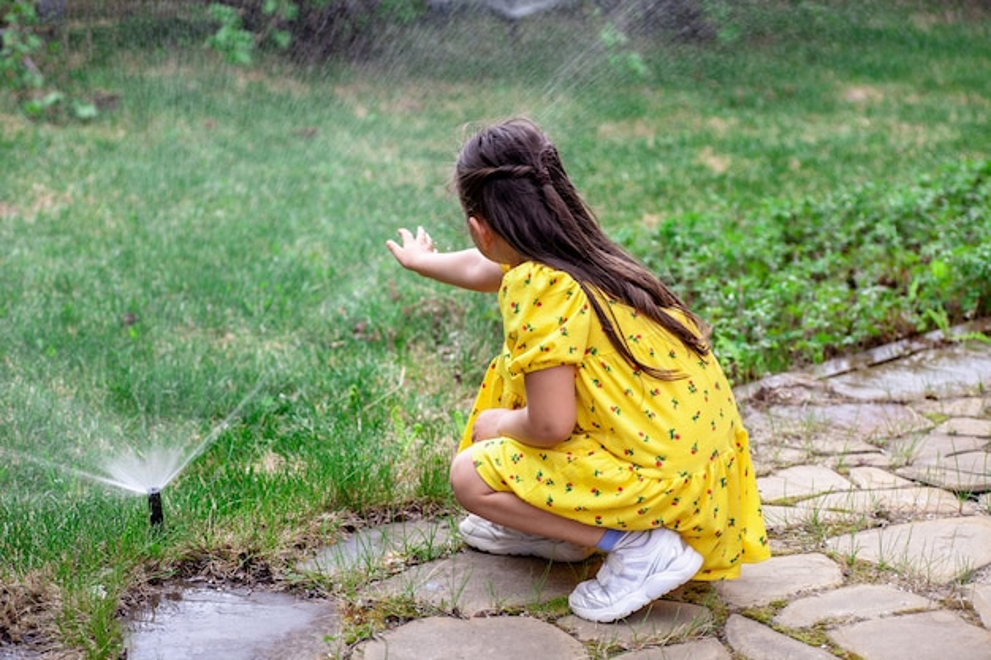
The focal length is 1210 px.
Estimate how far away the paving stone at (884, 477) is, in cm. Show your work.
Endpoints: (851, 481), (912, 481)
Real span ≈ 16.2 cm
Span in the image = 912 - 851 = 61 px
Depth = focal length × real span / span in the image = 1210 × 16.2 / 61 = 321.3 cm
